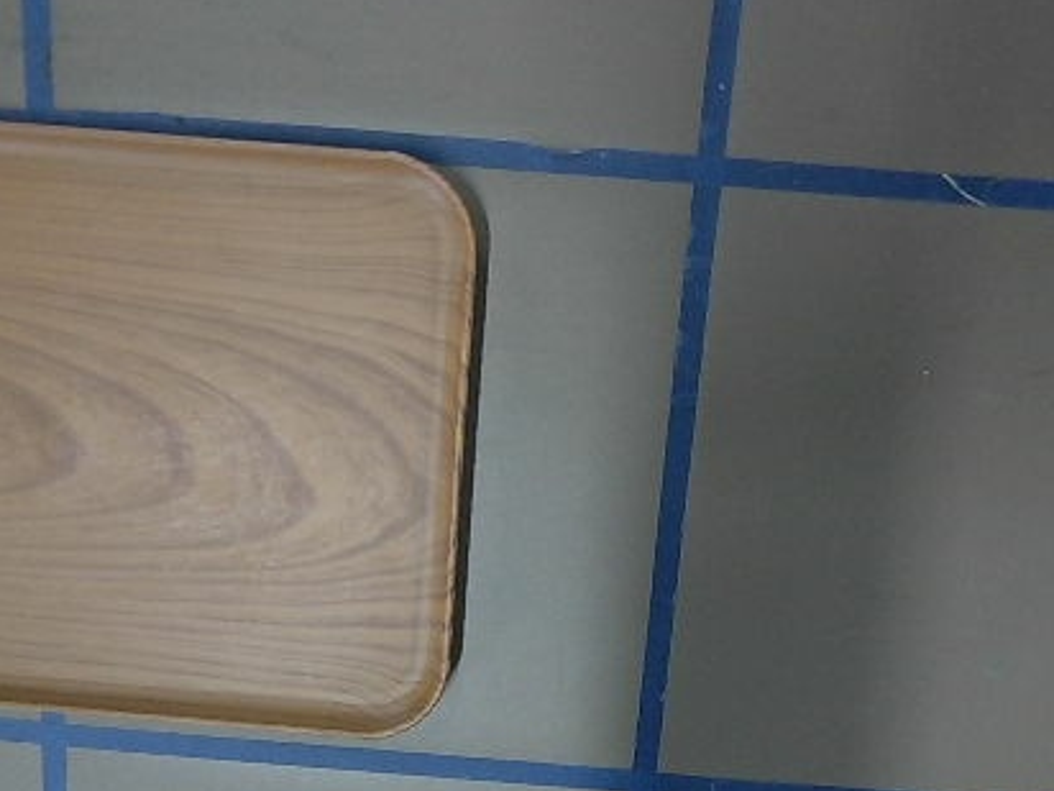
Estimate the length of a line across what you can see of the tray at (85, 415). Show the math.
Physical span ~ 22.7 cm
Edge pixels: (55, 706), (101, 132)
Span in pixels = sqrt((101 - 55)**2 + (706 - 132)**2) = 576 px
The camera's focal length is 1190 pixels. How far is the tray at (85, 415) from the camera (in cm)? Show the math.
Depth = focal length * physical span / span in pixels = 1190 * 22.7 / 576 = 46.9 cm
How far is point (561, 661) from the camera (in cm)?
47.5
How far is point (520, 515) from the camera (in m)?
0.461
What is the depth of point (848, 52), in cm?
41.7
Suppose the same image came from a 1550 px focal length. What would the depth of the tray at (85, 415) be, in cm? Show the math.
Depth = focal length * physical span / span in pixels = 1550 * 22.7 / 576 = 61.1 cm
